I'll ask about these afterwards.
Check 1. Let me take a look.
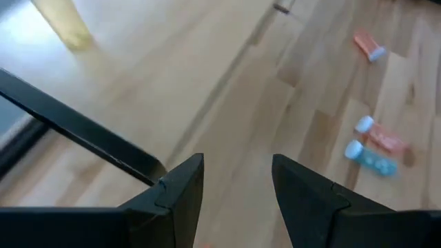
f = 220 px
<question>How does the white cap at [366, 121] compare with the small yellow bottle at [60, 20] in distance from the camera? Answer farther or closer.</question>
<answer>farther</answer>
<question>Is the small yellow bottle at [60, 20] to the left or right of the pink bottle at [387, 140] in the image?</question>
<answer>left</answer>
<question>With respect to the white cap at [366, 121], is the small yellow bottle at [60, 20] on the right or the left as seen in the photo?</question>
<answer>left</answer>
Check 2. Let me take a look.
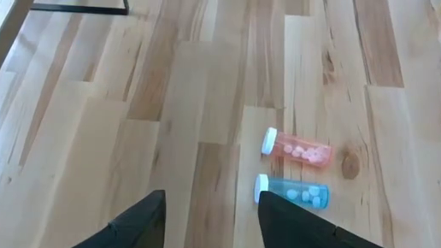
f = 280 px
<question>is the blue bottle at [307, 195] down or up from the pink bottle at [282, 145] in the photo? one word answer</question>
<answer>down</answer>
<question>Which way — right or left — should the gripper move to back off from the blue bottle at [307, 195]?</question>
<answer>left</answer>
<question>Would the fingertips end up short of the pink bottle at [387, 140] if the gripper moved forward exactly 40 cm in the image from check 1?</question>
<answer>no</answer>
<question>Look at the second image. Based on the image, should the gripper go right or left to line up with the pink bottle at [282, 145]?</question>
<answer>right</answer>
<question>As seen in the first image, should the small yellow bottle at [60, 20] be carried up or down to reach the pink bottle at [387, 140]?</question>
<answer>down</answer>
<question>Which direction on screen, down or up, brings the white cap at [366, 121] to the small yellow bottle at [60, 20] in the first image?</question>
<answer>up</answer>
